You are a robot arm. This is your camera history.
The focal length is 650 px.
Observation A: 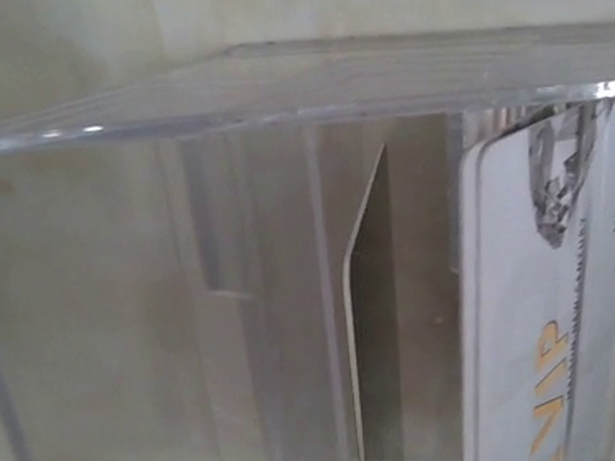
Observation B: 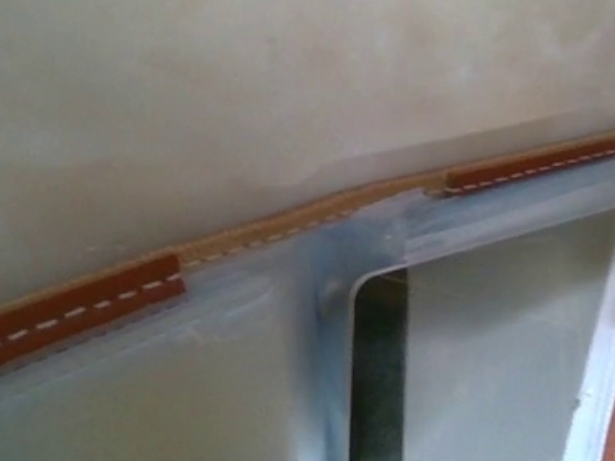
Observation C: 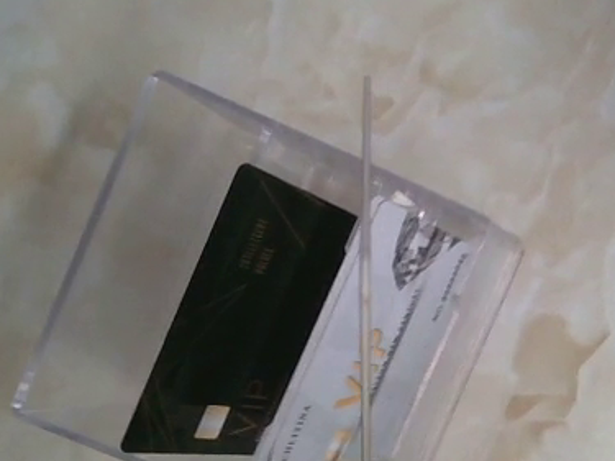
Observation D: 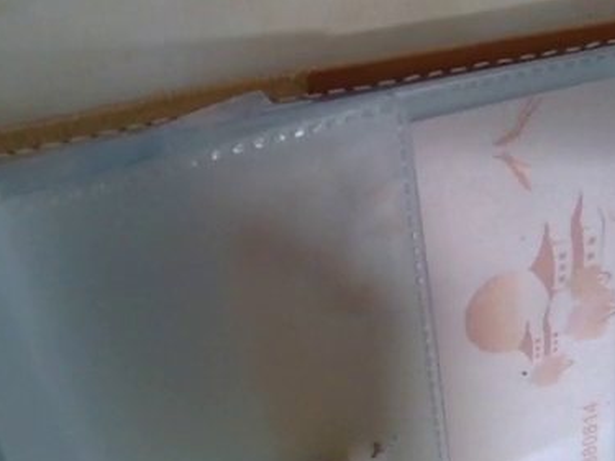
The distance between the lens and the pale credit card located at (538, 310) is 3.6 inches.
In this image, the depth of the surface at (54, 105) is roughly 3.0 inches.
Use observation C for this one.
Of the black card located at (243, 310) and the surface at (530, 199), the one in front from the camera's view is the black card located at (243, 310).
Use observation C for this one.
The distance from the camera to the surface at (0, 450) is 9.8 inches.
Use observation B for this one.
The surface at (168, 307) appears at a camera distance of 3.4 inches.
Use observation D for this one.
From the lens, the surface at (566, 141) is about 3.3 inches away.
